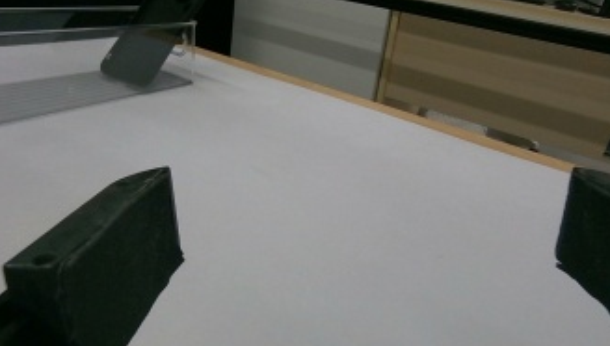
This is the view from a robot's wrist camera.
Is the camera closer to the surface at 456,270 than to the surface at 261,51?
Yes.
Is the surface at 491,170 nearer to the camera than the surface at 201,56, or the other way round? Tell me briefly.
I'd say the surface at 491,170.
Is it more than 700 mm from the camera to the surface at 568,64?
Yes.
